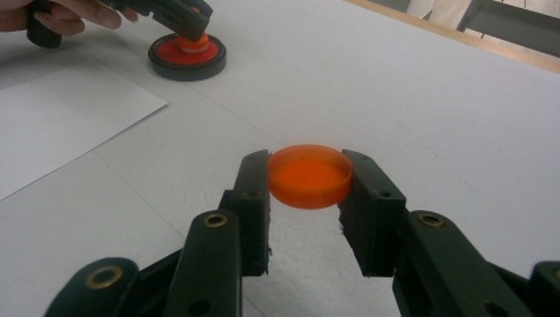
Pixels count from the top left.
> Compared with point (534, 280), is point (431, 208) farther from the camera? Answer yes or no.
yes
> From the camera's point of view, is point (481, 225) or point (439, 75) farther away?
point (439, 75)
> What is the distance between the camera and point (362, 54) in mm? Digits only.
308
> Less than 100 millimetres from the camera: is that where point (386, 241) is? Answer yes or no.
yes
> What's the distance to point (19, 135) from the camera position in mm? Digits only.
189
